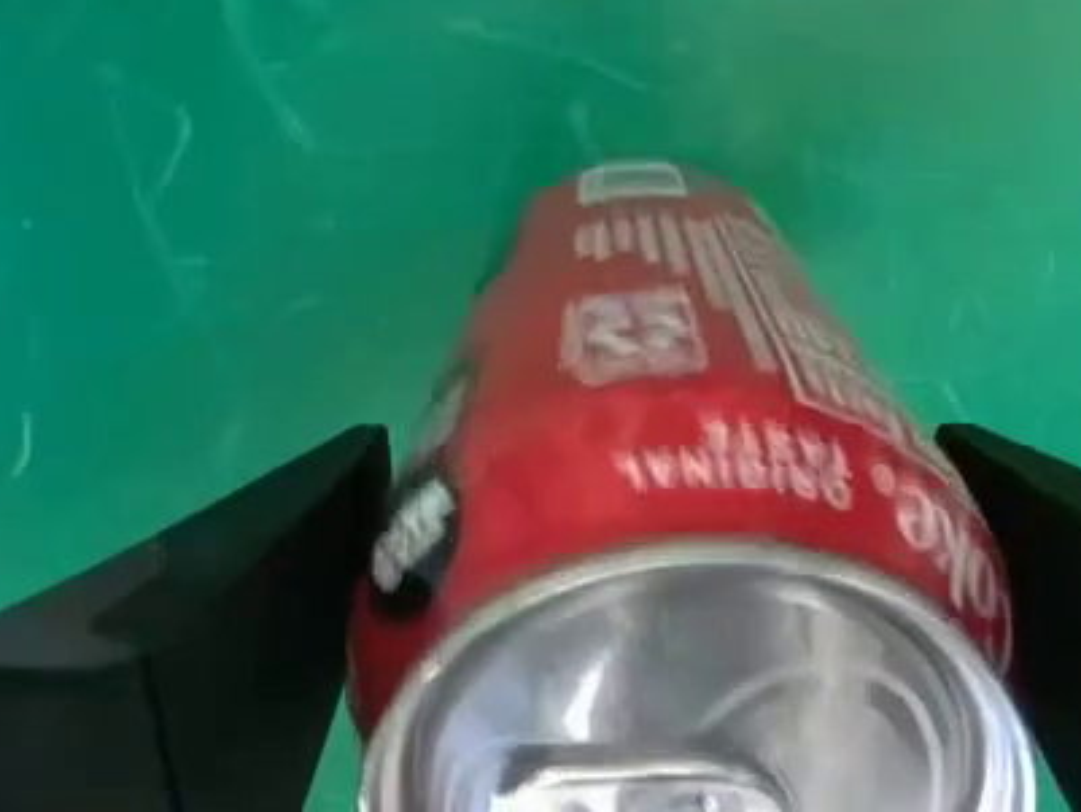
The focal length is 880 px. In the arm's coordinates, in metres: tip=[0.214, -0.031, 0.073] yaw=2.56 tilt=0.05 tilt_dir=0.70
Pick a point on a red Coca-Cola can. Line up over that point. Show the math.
Red Coca-Cola can: at (683, 513)
Spot straight below the gripper: (686, 476)
Gap right in the image ≈ -0.004 m
Gap up in the image ≈ 0.020 m (measured parallel to the ground, though from here the point appears below the landing spot)
Image right, in the arm's axes = (cos(yaw), sin(yaw)) = (cos(2.56), sin(2.56)) = (-0.836, 0.549)
Image up, in the arm's axes = (-sin(yaw), cos(yaw)) = (-0.549, -0.836)
Move = gap right * image right + gap up * image up = -0.004 * (-0.836, 0.549) + 0.020 * (-0.549, -0.836) = (-0.008, -0.019) m
Goal = tip + move = (0.214, -0.031) + (-0.008, -0.019) = (0.206, -0.050) m
Distance to move = sqrt((-0.008)^2 + (-0.019)^2) = 0.021 m
Lined up already (within 0.02 m)? 0.021 >= 0.02, so no
